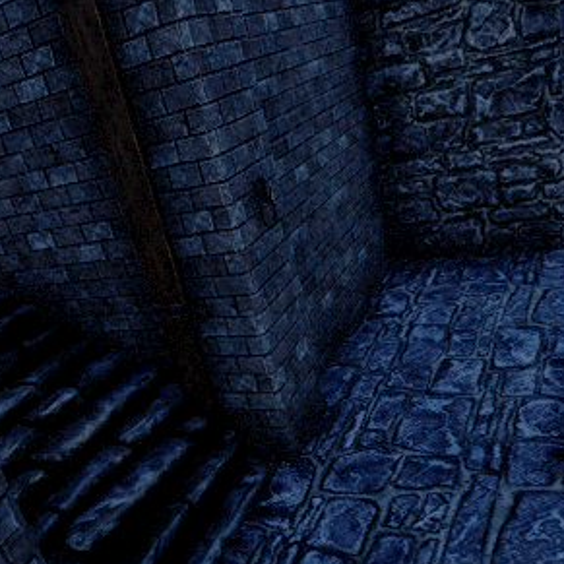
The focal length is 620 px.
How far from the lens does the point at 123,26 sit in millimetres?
4613

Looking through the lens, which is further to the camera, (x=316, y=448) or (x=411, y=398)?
(x=411, y=398)

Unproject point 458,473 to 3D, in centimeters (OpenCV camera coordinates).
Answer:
(140, 157, 508)

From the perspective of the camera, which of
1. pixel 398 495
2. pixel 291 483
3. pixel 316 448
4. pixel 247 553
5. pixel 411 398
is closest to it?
pixel 247 553

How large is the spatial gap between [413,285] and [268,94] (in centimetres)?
387

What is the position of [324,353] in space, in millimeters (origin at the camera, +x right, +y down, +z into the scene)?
(458, 863, 7242)

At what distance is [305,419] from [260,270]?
1.60 meters

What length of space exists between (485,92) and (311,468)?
224 inches

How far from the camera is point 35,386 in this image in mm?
5463

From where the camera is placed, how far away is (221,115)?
15.8 feet

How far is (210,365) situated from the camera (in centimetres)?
555

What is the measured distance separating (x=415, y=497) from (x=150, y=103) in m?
3.67

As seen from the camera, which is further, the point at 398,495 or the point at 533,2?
the point at 533,2

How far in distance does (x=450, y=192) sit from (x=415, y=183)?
50 cm

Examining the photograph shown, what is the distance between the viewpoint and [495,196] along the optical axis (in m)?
9.19

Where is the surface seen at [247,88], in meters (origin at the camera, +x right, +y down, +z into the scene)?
(-0.32, -1.53, 5.23)

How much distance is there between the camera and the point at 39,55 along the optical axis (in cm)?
519

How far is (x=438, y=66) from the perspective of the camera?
8.84 metres

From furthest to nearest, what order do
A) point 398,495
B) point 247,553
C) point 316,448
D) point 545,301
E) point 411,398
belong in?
point 545,301
point 411,398
point 316,448
point 398,495
point 247,553

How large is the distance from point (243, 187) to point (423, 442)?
2.73 m

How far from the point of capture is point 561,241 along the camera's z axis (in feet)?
29.9

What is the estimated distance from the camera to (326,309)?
738 centimetres
